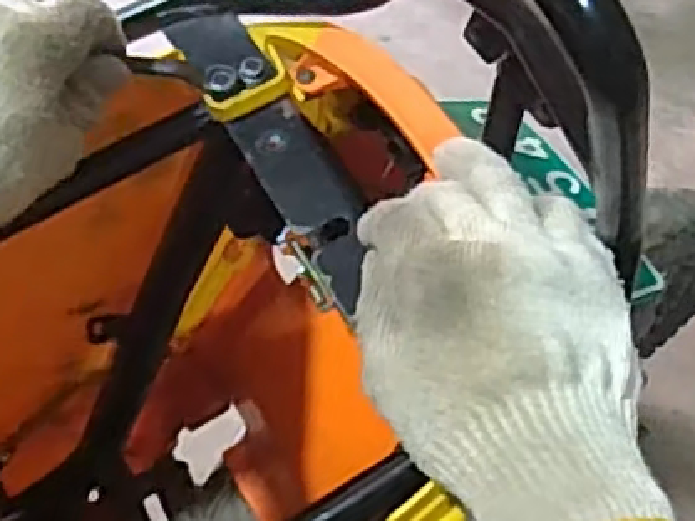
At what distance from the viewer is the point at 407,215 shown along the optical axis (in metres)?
0.390

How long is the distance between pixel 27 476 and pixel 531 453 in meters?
0.547

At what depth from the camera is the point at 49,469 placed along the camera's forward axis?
78.8 cm

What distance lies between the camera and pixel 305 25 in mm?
491

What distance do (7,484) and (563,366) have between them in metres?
0.561

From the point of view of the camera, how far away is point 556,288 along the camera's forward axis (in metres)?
0.358

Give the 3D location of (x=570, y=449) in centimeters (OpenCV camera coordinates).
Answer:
(7.6, 6.4, 33.7)

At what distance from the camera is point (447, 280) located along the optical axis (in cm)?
35.0

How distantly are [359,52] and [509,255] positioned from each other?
175mm

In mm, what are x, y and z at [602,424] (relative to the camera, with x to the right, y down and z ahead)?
(91, 58, 350)

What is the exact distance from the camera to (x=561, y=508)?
0.323m

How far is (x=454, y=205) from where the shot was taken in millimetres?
382

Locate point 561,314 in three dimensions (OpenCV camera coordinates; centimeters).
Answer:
(7.9, 1.9, 35.8)

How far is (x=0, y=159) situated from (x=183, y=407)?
424mm

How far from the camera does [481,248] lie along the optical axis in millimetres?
353

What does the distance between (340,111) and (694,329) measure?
63.4cm

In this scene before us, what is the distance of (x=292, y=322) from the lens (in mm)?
614

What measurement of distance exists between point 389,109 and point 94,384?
0.380 m
